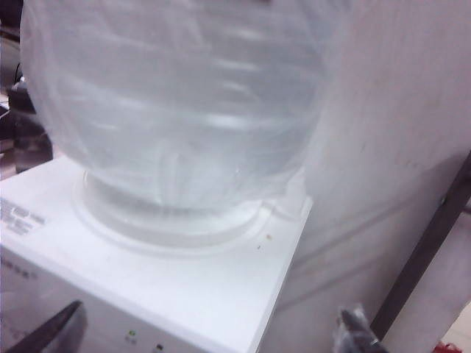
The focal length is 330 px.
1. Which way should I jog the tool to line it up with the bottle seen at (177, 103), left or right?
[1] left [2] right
[1] left
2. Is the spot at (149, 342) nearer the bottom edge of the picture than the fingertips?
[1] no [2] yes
[2] yes
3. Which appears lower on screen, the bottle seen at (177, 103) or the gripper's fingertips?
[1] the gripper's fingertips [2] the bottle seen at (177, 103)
[1] the gripper's fingertips
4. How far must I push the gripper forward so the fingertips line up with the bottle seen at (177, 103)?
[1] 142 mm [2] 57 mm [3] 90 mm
[1] 142 mm
